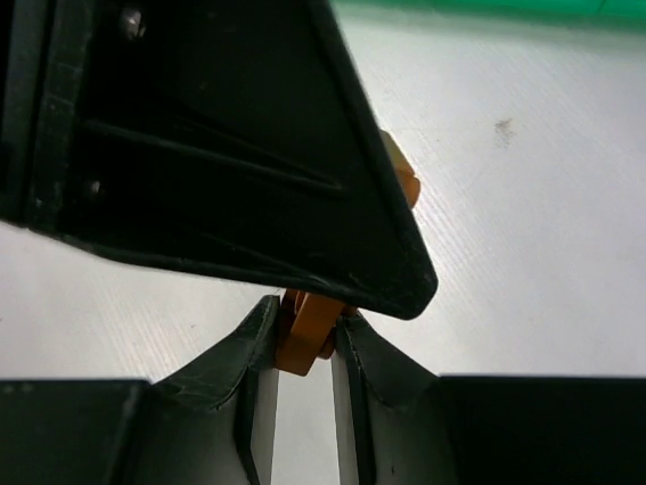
- measured depth of pixel column 536, row 80: 33.5 centimetres
- depth of pixel column 368, row 211: 9.4 centimetres
- farther from camera (pixel column 508, row 230 vs pixel column 288, row 208): pixel column 508, row 230
- camera depth of pixel column 417, row 254: 10.1 centimetres
- camera-to-pixel column 547, row 29 distance: 34.3 centimetres
- pixel column 384, row 87 camera depth: 34.6 centimetres
